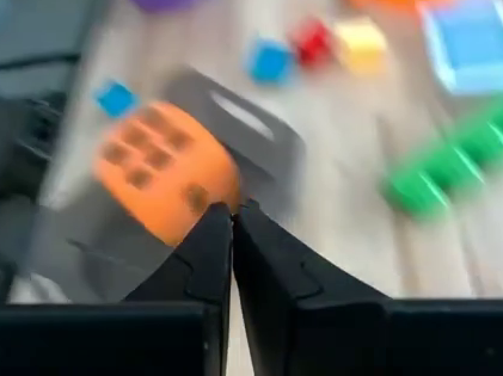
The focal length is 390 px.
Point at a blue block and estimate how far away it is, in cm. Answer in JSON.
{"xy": [118, 100], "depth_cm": 41.0}
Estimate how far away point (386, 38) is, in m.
0.37
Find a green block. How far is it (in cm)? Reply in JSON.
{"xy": [442, 172], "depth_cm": 27.0}
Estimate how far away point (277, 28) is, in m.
0.41
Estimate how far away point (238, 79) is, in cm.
39.7
